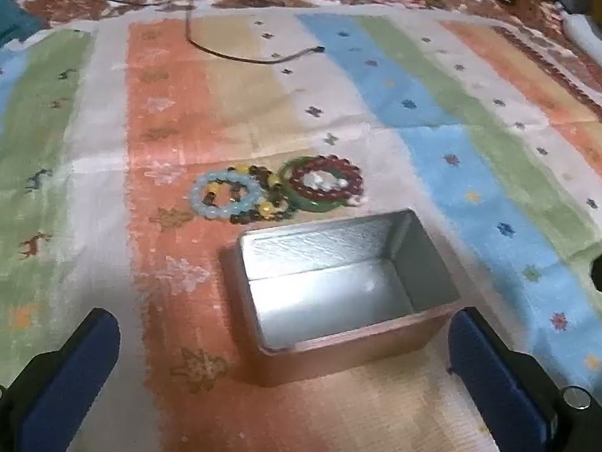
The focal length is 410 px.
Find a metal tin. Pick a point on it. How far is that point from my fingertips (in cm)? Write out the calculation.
Where the fingertips would meet: pixel (283, 306), depth ≈ 13.1 cm
Metal tin: pixel (334, 296), depth ≈ 32.5 cm
Forward = object depth - fingertip depth = 32.5 - 13.1 = 19.4 cm
Right of the fingertips ≈ 4.1 cm
Down from the fingertips ≈ 4.4 cm
Distance = √(forward² + right² + down²) = √(19.4² + 4.1² + 4.4²) = 20.3 cm
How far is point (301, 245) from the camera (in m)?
0.309
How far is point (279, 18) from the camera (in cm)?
71.5
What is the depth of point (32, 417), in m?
0.061
